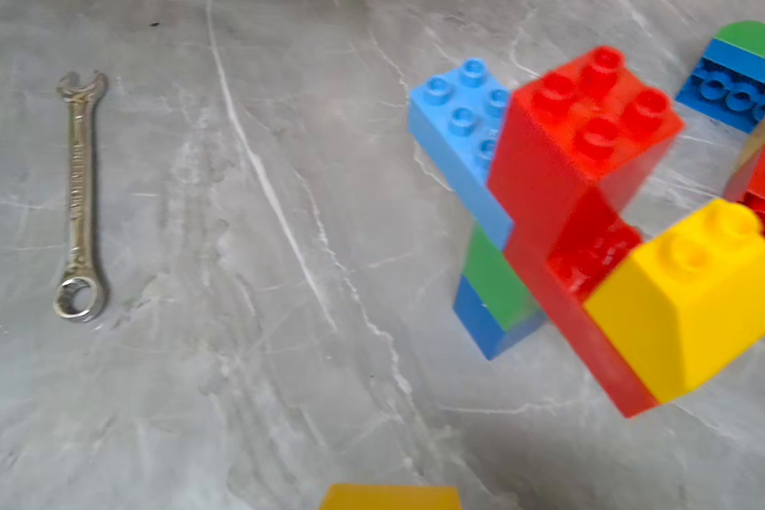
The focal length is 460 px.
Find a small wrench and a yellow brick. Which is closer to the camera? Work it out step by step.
Small wrench: at (82, 279), depth ≈ 24.0 cm
Yellow brick: at (681, 308), depth ≈ 10.4 cm
Depths: 10.4 < 24.0
Closer to the camera: yellow brick
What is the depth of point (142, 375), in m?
0.227
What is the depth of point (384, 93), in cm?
30.7
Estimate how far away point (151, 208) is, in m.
0.270
